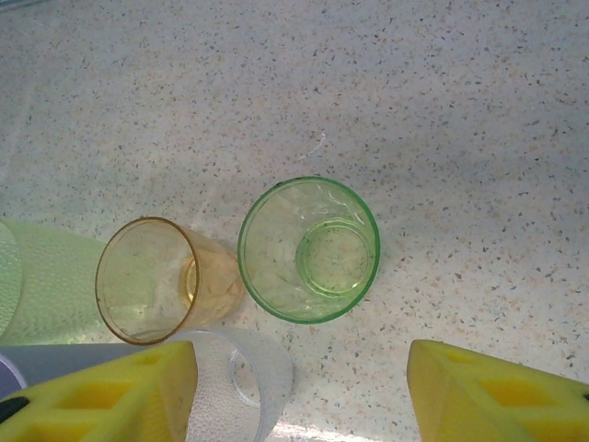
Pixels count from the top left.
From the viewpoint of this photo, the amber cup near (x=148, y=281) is 0.25 m away.
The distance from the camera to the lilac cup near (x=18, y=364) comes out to 0.17 m.
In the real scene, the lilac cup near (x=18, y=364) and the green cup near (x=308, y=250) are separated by 0.17 m, point to point.
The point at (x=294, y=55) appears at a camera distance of 0.29 m.
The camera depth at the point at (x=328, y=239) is 0.25 m.
